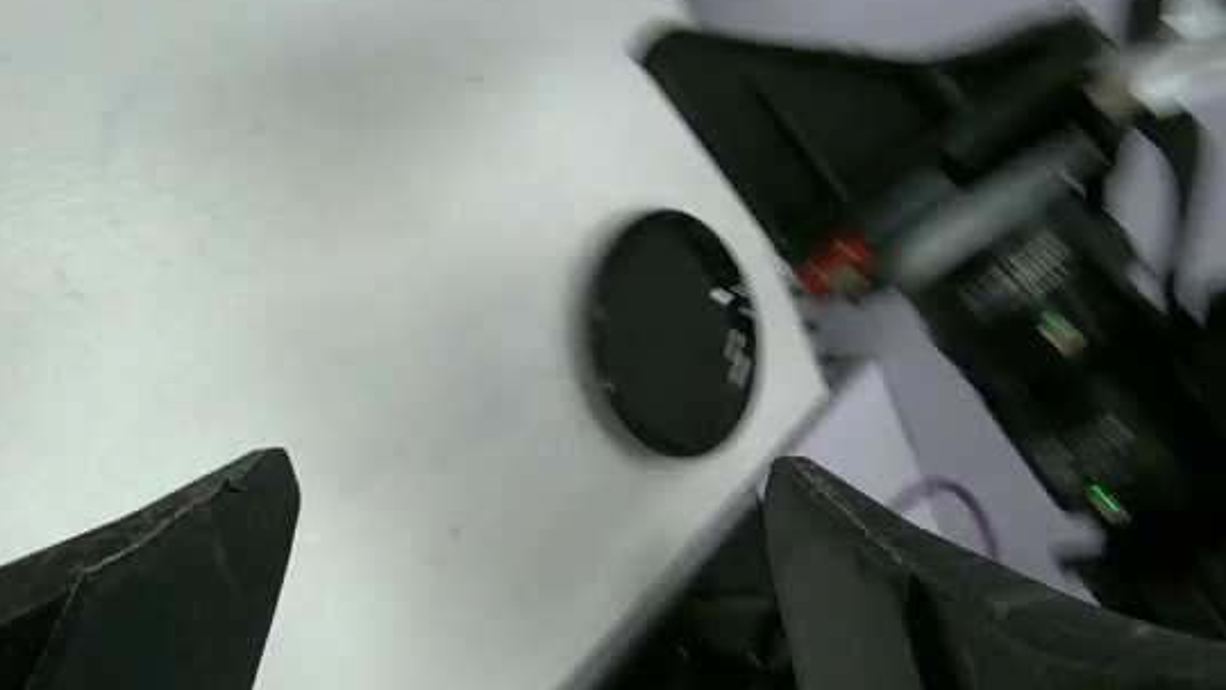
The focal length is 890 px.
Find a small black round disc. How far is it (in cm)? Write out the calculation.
Position in the image: (670, 362)
Edges: (670, 212), (670, 457)
Span in the image = 457 − 212 = 245 px
Real span ≈ 14.9 cm
Depth = focal length × real span ÷ span in the image = 890 × 14.9 ÷ 245 = 54.1 cm
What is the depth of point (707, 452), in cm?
54.8
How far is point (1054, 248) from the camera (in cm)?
25.4
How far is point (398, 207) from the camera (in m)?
0.430
